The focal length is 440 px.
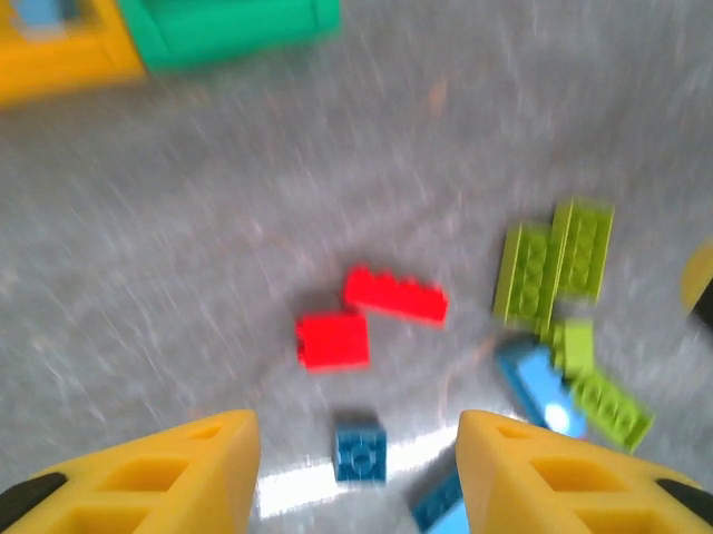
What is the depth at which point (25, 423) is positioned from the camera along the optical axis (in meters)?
0.270

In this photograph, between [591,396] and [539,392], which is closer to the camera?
[539,392]

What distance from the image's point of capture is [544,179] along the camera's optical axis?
315 mm

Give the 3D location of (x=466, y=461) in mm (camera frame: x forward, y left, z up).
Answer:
(87, -23, -39)

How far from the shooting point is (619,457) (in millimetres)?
69

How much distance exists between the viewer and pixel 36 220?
0.274 metres

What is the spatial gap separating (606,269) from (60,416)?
0.383 metres

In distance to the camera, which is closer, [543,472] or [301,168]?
[543,472]

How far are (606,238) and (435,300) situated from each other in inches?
5.15

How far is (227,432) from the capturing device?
7.8 cm

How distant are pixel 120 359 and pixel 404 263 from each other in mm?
195

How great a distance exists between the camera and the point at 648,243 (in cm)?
32.3

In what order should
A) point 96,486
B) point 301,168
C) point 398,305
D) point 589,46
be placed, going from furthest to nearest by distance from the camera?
point 589,46 > point 301,168 > point 398,305 > point 96,486

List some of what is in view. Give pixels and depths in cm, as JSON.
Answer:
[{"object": "small blue brick", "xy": [360, 454], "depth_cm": 27.2}]

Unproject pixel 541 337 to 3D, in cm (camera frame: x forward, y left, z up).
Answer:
(29.6, -13.0, -4.7)

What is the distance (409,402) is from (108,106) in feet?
0.915

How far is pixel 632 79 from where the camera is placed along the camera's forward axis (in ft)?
1.070

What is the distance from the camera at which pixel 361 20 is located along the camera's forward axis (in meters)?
0.304
